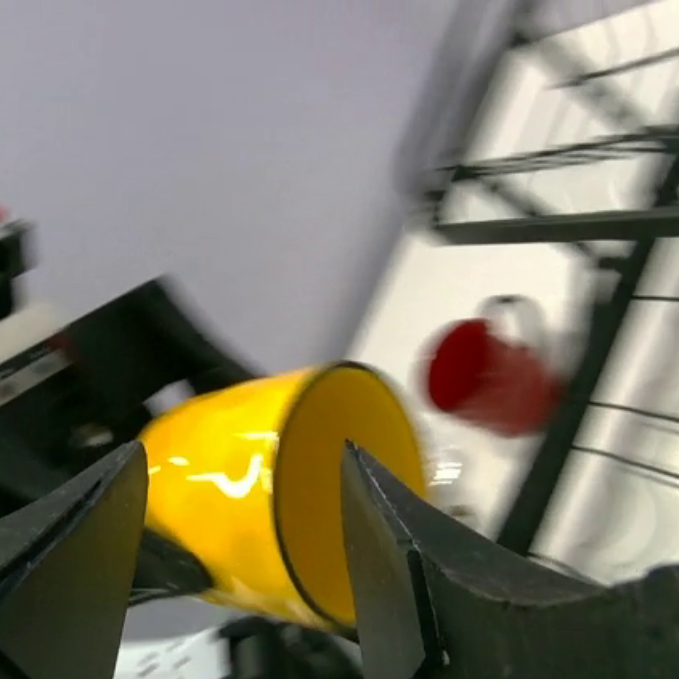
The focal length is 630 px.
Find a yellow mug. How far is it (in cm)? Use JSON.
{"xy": [244, 456], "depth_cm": 18.7}
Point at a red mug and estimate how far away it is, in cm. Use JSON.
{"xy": [504, 381], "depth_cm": 51.6}
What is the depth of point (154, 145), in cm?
73.8
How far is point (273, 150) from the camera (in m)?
0.791
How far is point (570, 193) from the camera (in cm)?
63.3
